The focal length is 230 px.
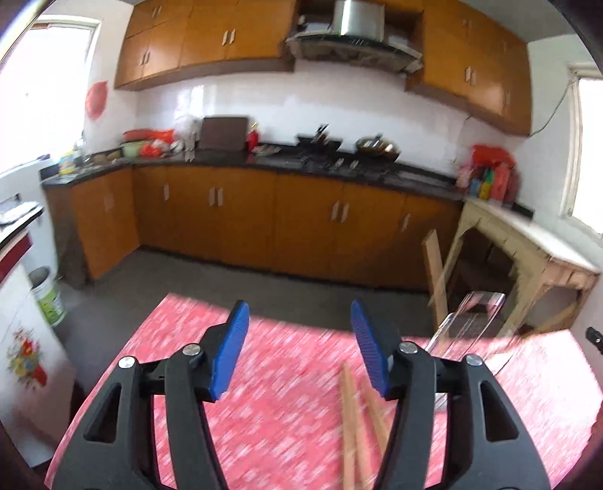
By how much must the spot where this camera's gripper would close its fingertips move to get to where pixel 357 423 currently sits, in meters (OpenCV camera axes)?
(0.076, 0.203, 0.106)

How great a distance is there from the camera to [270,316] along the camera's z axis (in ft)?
4.034

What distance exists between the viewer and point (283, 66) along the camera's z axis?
50.67 inches

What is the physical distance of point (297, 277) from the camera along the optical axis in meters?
1.593

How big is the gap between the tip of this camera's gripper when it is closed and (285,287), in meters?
1.375

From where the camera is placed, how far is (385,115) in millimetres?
1509

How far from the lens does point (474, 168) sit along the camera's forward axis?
145.4cm

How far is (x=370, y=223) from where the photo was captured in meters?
1.325

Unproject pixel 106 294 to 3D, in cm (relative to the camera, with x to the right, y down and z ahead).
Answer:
(-122.6, 31.4, 105.6)

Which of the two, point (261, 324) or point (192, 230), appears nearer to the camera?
point (261, 324)

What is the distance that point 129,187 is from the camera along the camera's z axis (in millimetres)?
1346

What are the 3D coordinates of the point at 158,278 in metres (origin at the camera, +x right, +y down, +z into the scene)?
(-0.947, 0.223, 1.324)

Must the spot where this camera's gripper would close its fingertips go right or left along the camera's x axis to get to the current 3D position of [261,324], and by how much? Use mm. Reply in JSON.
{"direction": "left", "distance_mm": 70}

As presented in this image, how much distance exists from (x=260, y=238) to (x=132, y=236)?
1.067 m

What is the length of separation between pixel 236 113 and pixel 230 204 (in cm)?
86.4

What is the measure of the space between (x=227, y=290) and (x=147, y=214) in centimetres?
86.8

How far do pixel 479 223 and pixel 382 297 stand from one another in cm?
80.0

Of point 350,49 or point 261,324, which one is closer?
point 261,324

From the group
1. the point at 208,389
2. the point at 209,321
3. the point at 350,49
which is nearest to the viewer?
the point at 208,389

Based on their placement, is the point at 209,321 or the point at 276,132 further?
the point at 276,132

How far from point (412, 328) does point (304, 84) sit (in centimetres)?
186.5

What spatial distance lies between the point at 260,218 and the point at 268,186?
0.207 m

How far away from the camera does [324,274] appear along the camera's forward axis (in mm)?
1525

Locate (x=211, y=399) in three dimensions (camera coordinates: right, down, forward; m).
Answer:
(-0.030, 0.051, 0.060)

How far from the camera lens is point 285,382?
29.4 centimetres

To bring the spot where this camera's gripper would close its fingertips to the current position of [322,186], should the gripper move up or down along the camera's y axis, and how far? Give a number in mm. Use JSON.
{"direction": "up", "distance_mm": 362}

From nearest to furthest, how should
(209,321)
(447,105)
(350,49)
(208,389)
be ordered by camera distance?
(208,389) → (209,321) → (350,49) → (447,105)
